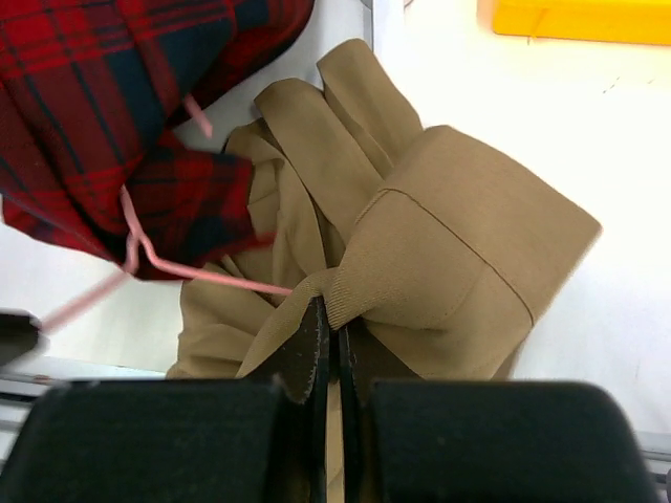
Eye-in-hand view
Which of the spot at pixel (278,75) and the spot at pixel (302,339) is at the front, depth-wise? Return JSON.
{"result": "spot at pixel (302,339)"}
What depth would a depth sensor at the camera report for the spot at pixel (385,306) in centimetres? Return JSON.
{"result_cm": 12.3}
I'd like the distance from the camera to the spot at pixel (574,337). Use centimetres. Return JSON.
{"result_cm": 32.9}
Based on this photo, what's the distance between the spot at pixel (385,306) and the spot at pixel (278,75) in centimetres? Return JSON.
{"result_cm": 33.3}
What distance is the spot at pixel (624,171) from the camera at in centimetres? Return JSON.
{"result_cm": 35.8}
Estimate the distance from the camera to the spot at pixel (486,109). Use centimetres. Return JSON.
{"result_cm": 37.6}
Tell me the distance between the camera and the spot at pixel (304,58). Use centimetres. Return JSON.
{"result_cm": 39.3}
